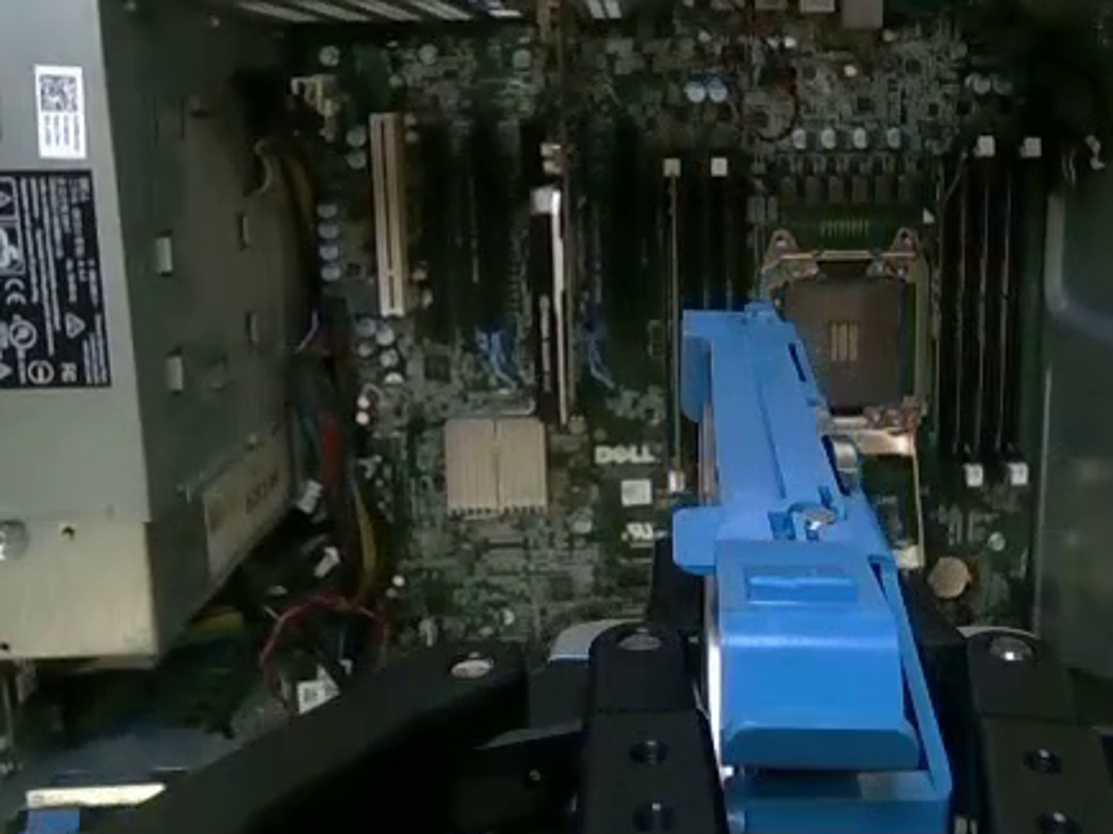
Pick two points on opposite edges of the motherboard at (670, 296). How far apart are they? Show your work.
Actual size ≈ 32.7 cm
Opposite edges: (321, 309), (1037, 283)
Apparent size = √((1037 - 321)² + (309 - 283)²) = 716 px
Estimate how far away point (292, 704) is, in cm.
41.6
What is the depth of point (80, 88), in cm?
28.9
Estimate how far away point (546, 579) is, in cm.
48.1
